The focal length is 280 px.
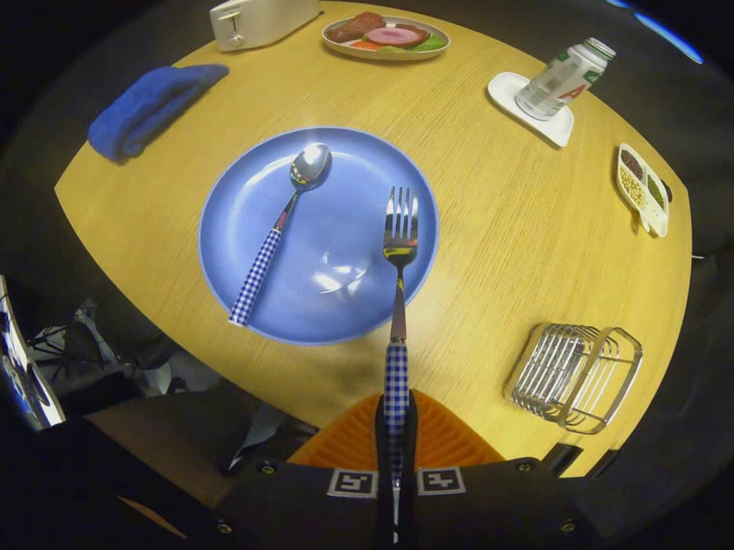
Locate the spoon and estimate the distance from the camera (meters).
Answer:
[280, 231], 0.226 meters

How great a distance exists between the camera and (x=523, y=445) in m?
0.235

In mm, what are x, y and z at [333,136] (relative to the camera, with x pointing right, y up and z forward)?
(-35, 148, 234)

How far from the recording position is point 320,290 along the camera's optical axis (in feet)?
0.774

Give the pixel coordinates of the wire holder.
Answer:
(575,377)

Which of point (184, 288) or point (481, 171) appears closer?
point (184, 288)

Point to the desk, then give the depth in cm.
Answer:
[512,247], 25.7 cm

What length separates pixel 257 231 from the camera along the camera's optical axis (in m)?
0.241

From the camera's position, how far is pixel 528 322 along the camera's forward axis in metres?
0.248

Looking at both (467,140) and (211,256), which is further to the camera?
(467,140)

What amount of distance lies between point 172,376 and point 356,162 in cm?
89.5

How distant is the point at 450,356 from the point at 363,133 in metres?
0.247

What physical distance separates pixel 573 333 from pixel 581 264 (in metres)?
0.115

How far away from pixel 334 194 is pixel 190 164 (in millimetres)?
190

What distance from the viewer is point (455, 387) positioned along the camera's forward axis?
0.786 ft

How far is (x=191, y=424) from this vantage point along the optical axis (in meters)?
0.303

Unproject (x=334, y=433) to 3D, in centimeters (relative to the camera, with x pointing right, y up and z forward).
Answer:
(-1.5, -7.1, 9.4)

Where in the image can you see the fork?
(398,290)

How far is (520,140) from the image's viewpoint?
0.278 m

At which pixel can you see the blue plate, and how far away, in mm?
(244,222), 241 mm

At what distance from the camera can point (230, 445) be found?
0.347 meters
